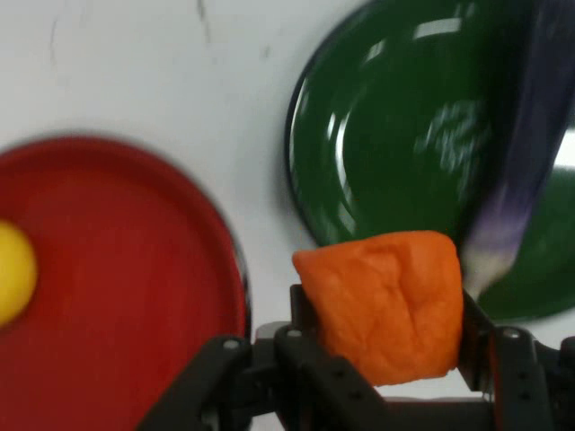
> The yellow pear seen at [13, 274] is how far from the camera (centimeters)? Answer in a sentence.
The camera sees the yellow pear seen at [13, 274] at a depth of 34.1 cm.
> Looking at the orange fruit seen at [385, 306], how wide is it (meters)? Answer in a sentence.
The width across the orange fruit seen at [385, 306] works out to 0.042 m.
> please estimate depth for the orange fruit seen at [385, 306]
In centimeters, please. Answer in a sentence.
In this image, the depth of the orange fruit seen at [385, 306] is roughly 15.2 cm.
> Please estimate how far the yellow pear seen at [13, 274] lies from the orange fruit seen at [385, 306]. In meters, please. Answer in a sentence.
The vector from the yellow pear seen at [13, 274] to the orange fruit seen at [385, 306] has a length of 0.274 m.
